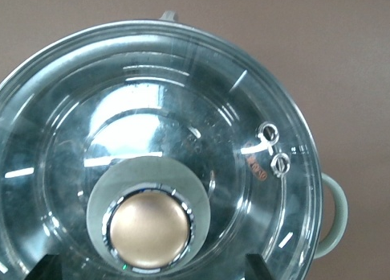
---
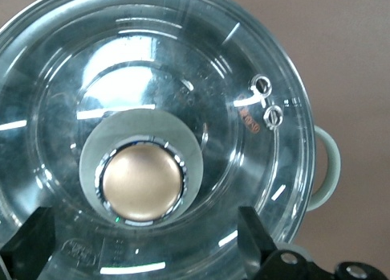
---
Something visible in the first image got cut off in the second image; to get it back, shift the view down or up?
up
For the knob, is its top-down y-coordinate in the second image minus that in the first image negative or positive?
negative
